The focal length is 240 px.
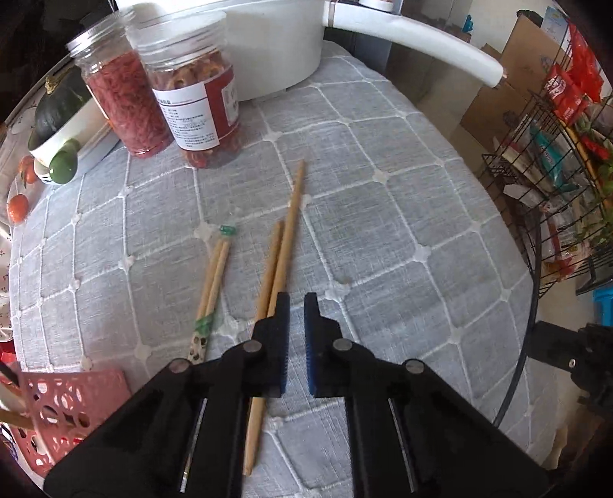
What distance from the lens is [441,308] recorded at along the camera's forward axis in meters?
0.145

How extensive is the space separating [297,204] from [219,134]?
0.257ft

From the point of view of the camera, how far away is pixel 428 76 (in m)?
0.563

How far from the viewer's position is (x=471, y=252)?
160mm

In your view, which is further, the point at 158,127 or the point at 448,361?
the point at 158,127

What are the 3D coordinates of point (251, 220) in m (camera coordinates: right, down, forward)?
(-0.032, -0.015, 0.166)

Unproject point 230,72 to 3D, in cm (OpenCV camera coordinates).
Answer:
(-4.4, -11.2, 12.3)

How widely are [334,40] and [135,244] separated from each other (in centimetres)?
43.0

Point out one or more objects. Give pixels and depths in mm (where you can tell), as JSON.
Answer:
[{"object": "long handle", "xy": [415, 38]}, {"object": "wire rack", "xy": [555, 184]}, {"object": "pink perforated basket", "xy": [72, 398]}, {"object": "grey checked tablecloth", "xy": [383, 249], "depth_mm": 161}]

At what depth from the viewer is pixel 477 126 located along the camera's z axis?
0.632 metres

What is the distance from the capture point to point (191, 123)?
0.134m

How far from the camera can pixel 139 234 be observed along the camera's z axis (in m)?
0.160

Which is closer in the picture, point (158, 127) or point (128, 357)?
point (128, 357)

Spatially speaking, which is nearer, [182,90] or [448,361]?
[182,90]

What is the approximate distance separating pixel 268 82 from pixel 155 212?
0.513ft

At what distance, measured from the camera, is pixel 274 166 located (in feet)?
0.601

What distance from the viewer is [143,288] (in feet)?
0.476

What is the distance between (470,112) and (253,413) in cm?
105.4
